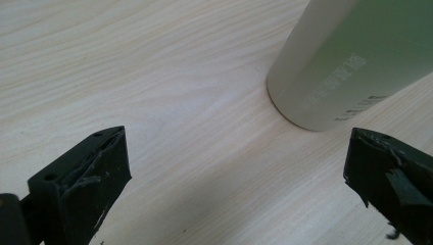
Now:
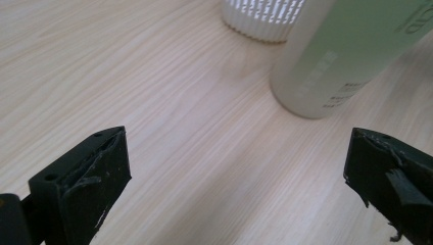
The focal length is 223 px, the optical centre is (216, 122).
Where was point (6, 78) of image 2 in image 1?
out of view
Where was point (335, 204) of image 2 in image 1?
out of view
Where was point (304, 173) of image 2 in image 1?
[419, 107]
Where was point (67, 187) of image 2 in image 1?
on the gripper
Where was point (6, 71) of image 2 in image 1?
out of view
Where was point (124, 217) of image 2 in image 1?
[265, 92]
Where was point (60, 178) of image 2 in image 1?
on the gripper
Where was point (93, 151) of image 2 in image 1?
on the gripper
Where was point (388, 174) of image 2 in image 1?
on the gripper
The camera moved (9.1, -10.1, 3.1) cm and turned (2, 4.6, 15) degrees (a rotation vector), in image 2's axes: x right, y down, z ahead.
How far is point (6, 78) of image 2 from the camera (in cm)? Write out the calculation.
Same point in image 1: out of view, so can't triangulate
Depth ≈ 21.4 cm
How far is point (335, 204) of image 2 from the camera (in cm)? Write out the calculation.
Same point in image 1: out of view, so can't triangulate
Depth ≈ 19.0 cm
